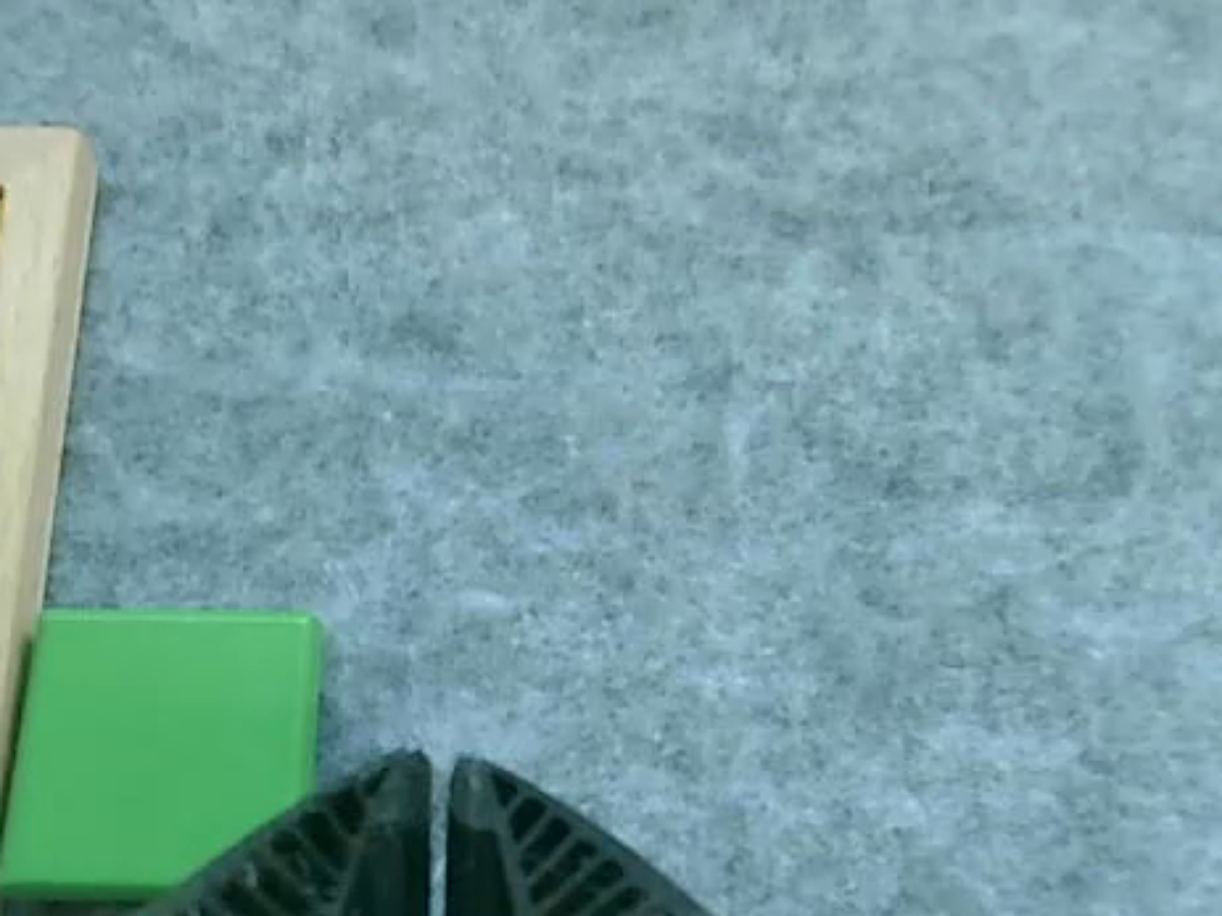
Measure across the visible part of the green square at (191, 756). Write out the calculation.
Physical size ≈ 3.6 cm
Edge pixels: (17, 752), (312, 759)
Size in pixels = √((312 - 17)² + (759 - 752)²) = 295 px
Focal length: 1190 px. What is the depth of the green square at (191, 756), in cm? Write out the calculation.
Distance from the camera = focal length · physical size / size in pixels = 1190 · 3.6 / 295 = 14.5 cm
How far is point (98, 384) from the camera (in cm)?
16.9
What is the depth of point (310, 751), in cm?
14.5
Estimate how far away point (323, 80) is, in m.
0.18
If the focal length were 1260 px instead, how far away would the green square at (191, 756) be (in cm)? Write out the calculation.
Distance from the camera = focal length · physical size / size in pixels = 1260 · 3.6 / 295 = 15.4 cm
